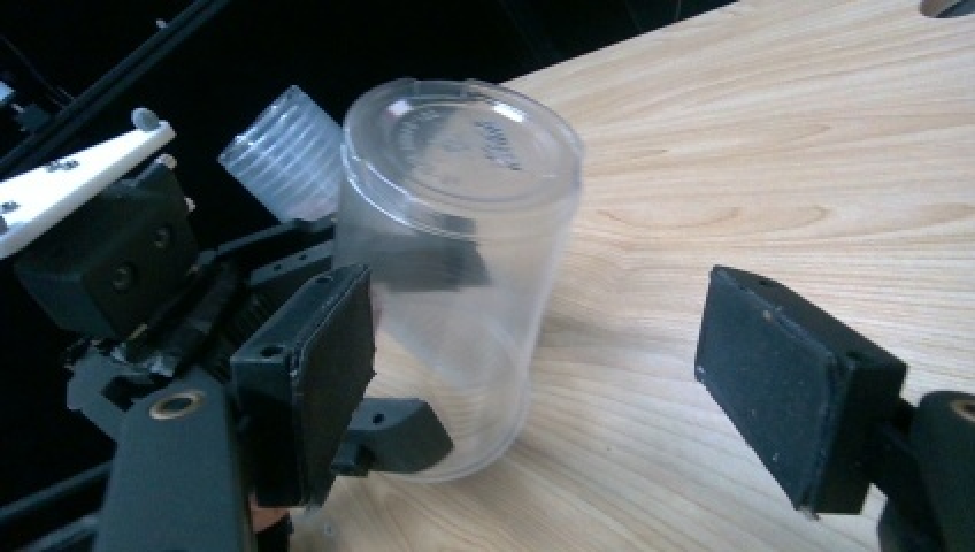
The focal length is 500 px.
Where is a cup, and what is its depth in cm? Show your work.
Position in the image: (281, 157)
Edge pixels: (259, 199), (334, 124)
Size in the image = sqrt((334 - 259)**2 + (199 - 124)**2) = 106 px
True size ~ 4.8 cm
Distance = focal length * true size / size in the image = 500 * 4.8 / 106 = 22.6 cm
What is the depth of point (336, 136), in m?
0.230
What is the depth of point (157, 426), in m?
0.061
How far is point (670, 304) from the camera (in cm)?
25.3
